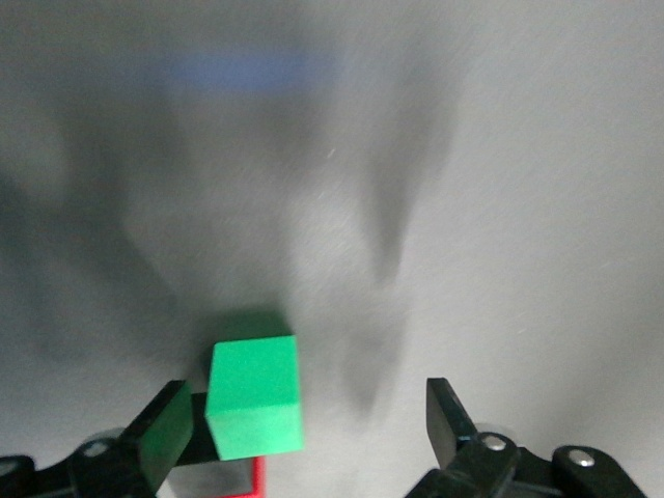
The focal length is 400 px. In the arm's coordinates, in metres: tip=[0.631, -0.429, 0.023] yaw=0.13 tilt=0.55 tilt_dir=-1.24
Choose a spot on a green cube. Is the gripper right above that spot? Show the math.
Green cube: at (255, 397)
Where the gripper would land: (305, 358)
Error right in the image ≈ -0.018 m
Error up in the image ≈ 0.021 m (measured in the arm's xy plane; from this camera angle, the point appears below the landing spot)
Image right, in the arm's axes = (cos(yaw), sin(yaw)) = (cos(0.13), sin(0.13)) = (0.992, 0.130)
Image up, in the arm's axes = (-sin(yaw), cos(yaw)) = (-0.130, 0.992)
Move = error right · image right + error up · image up = -0.018 · (0.992, 0.130) + 0.021 · (-0.130, 0.992) = (-0.021, 0.018) m
Goal = tip + move = (0.631, -0.429) + (-0.021, 0.018) = (0.610, -0.411) m
Distance to move = √((-0.021)² + 0.018²) = 0.028 m
Lined up (within 0.02 m)? 0.028 ≥ 0.02, so no
